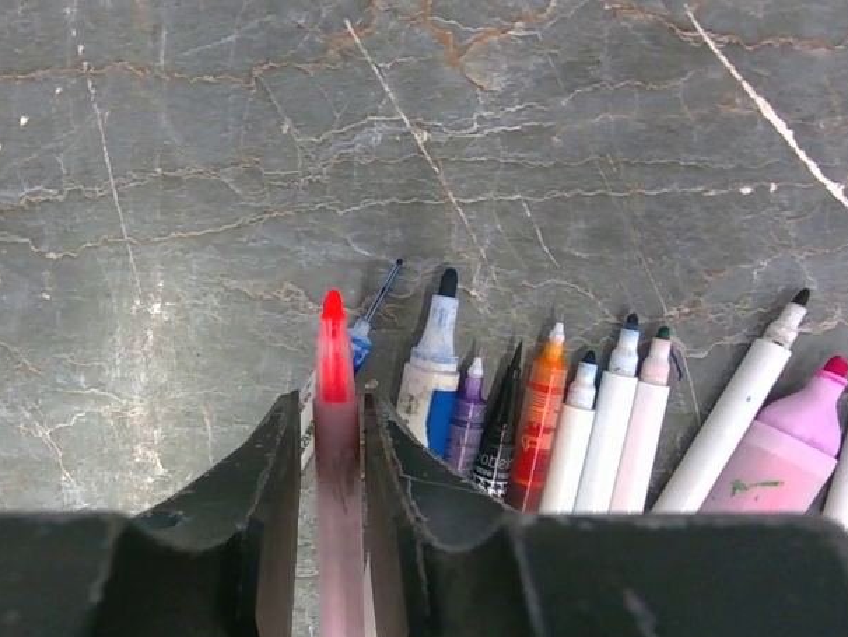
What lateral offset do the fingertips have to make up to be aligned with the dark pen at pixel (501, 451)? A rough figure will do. right 5 cm
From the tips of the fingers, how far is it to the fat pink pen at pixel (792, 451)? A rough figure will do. 12 cm
